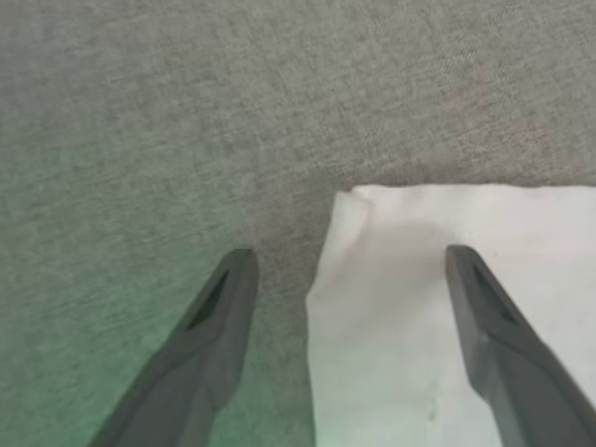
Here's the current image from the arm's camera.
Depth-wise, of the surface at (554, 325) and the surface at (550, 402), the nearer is the surface at (550, 402).
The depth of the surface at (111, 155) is 124 millimeters.
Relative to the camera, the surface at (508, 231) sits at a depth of 128 millimeters.
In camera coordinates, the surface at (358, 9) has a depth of 128 millimeters.
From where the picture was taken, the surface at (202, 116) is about 125 millimeters away.
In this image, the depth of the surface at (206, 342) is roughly 80 millimeters.
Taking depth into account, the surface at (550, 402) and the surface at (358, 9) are 108 millimeters apart.
